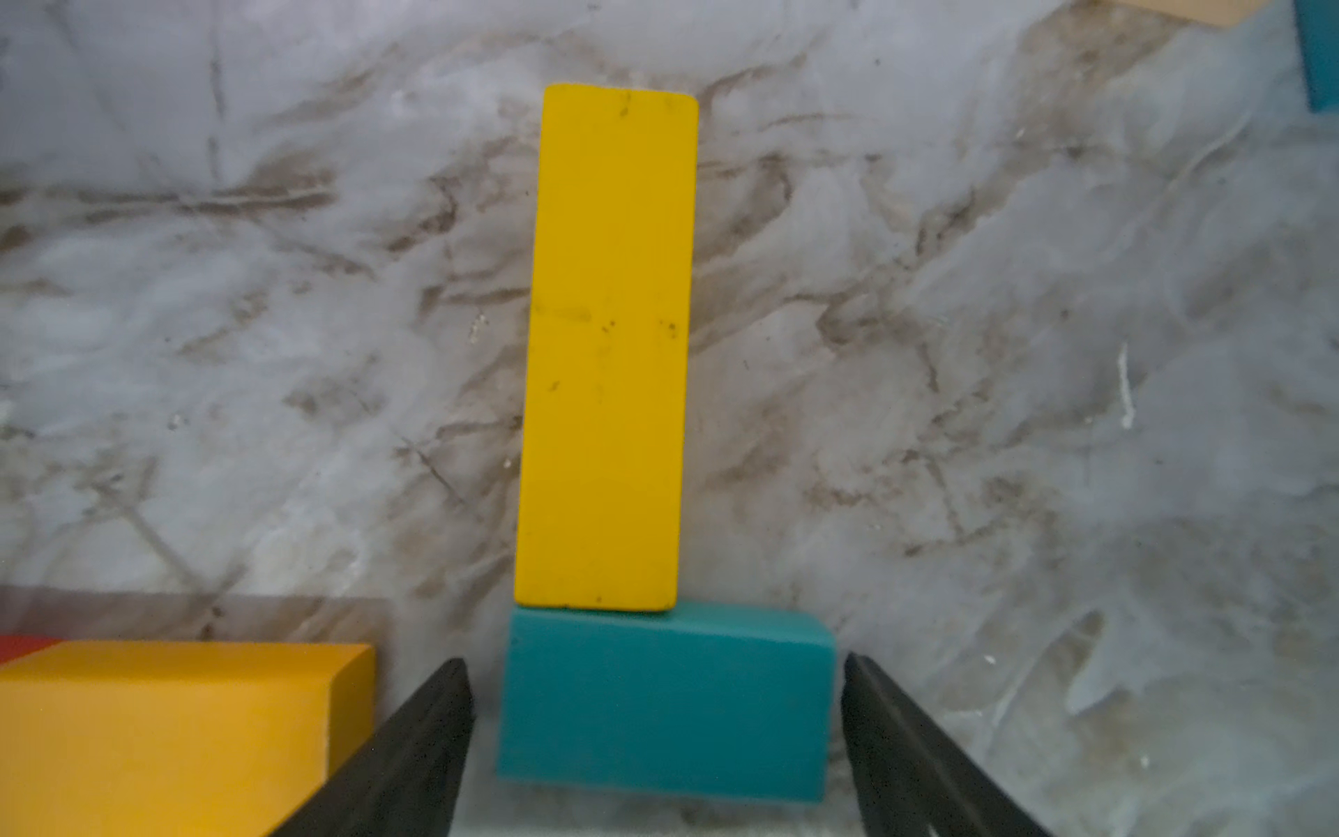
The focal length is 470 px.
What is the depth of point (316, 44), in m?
0.100
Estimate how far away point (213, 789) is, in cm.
8.2
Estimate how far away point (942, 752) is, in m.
0.069
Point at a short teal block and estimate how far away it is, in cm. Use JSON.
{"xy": [666, 704], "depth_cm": 8.5}
